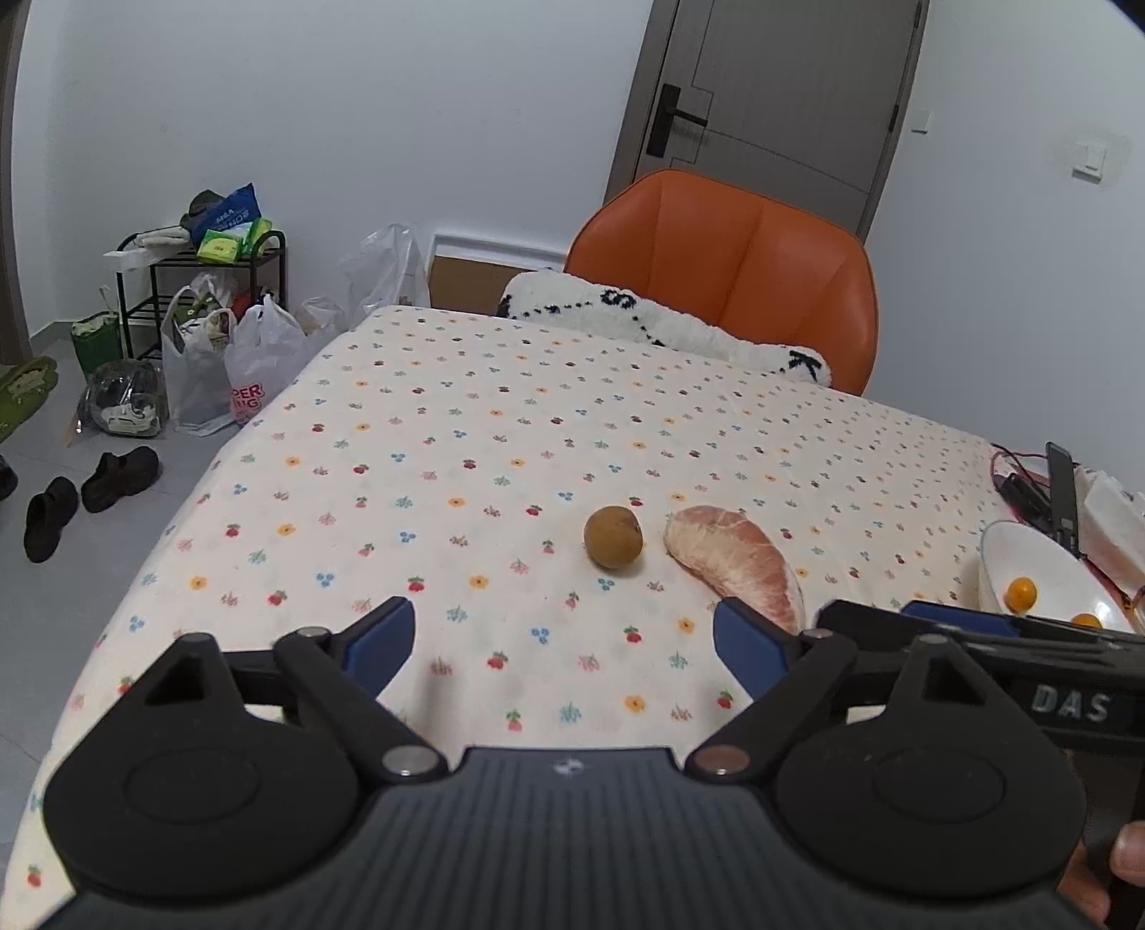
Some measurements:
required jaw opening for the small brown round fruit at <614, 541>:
25 millimeters
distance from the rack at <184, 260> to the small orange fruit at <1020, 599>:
1986 millimeters
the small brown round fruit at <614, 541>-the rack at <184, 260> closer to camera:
The small brown round fruit
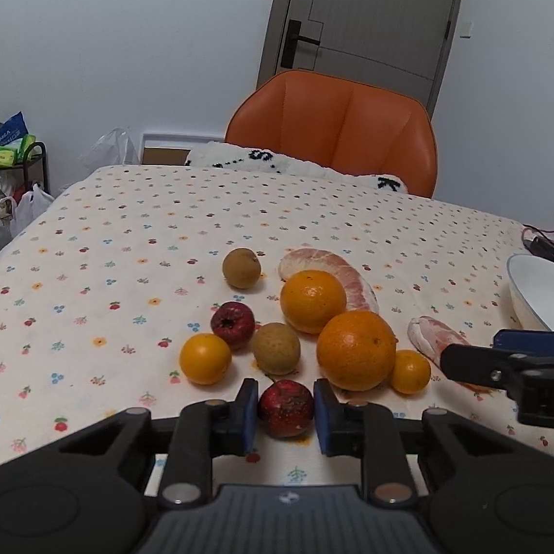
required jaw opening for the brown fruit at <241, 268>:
25 millimeters
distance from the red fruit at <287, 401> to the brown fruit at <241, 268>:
113 millimeters
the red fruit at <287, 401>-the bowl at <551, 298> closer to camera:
The red fruit
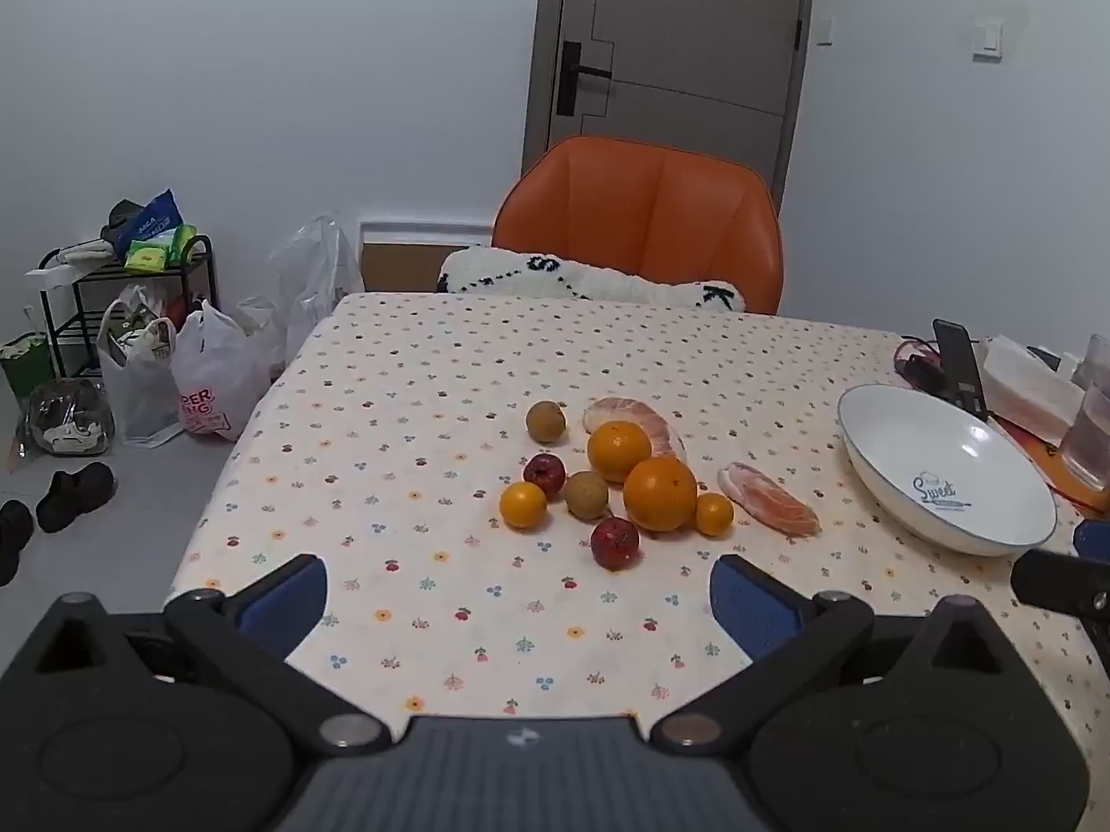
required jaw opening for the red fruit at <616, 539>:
25 millimeters
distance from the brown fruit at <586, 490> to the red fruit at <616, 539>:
38 millimeters
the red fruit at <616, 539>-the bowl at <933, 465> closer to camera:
The red fruit
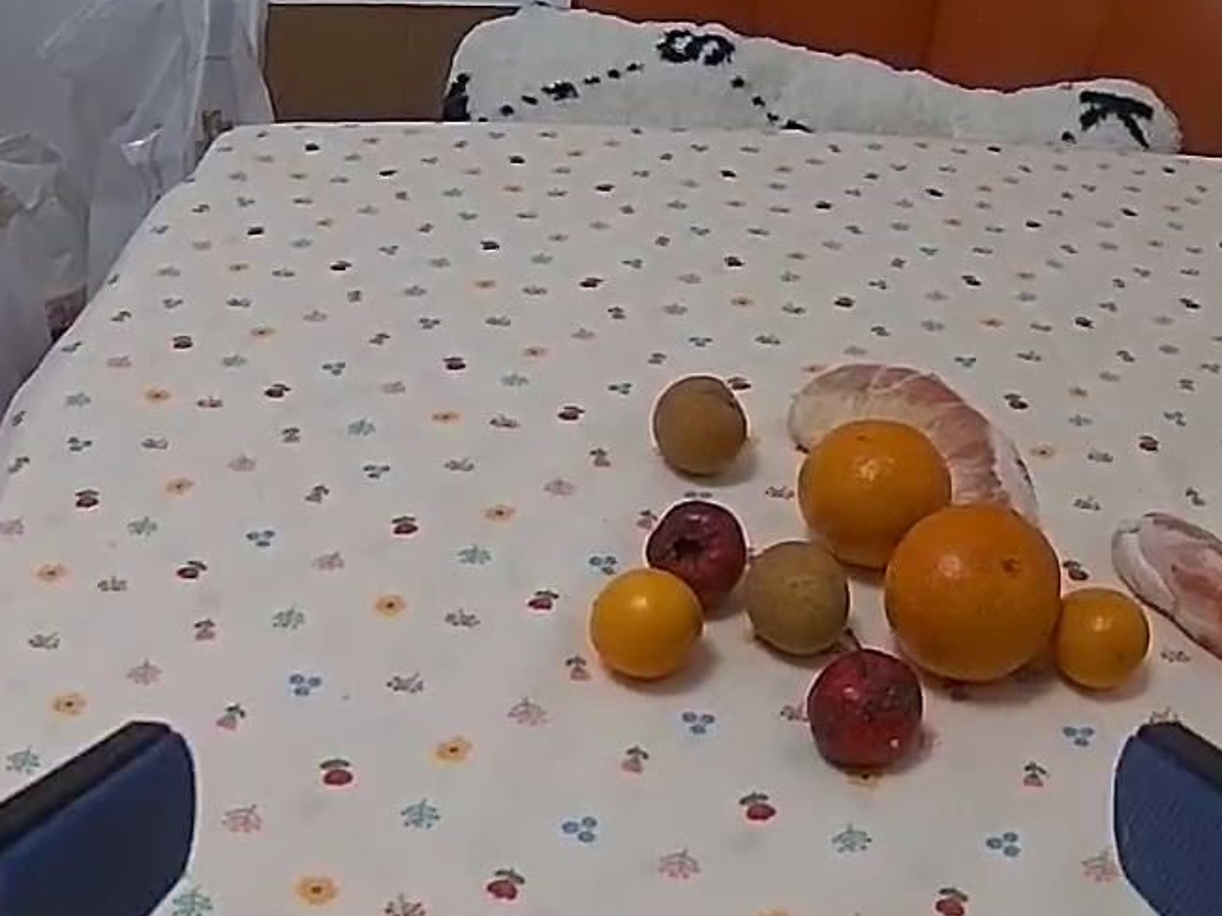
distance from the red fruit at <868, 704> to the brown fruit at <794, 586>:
39 millimeters
